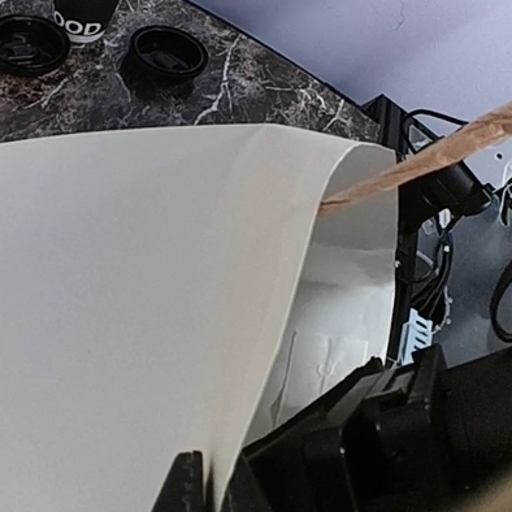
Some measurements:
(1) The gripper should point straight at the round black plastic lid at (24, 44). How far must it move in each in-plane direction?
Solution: left by 0.188 m; up by 0.098 m
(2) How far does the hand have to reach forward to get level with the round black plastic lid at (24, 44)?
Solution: 0.393 m
